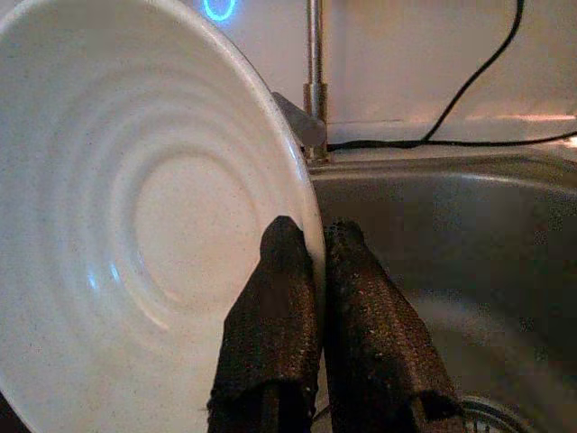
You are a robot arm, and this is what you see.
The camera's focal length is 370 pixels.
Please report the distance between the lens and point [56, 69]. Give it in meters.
0.126m
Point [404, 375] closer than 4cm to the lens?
No
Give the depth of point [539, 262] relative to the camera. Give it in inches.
14.0in
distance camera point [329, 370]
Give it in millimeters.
70mm
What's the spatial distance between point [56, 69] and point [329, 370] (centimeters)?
13.3cm
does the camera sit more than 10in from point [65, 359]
No
